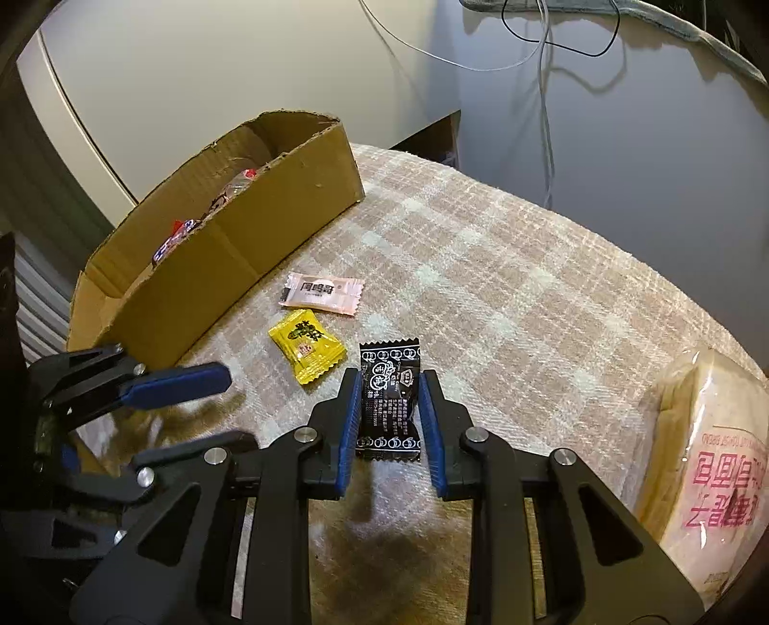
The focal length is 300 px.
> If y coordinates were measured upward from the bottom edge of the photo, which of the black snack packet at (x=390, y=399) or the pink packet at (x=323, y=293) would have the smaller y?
the black snack packet
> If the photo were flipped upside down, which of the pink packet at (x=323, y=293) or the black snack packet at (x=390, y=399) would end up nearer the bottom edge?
the pink packet
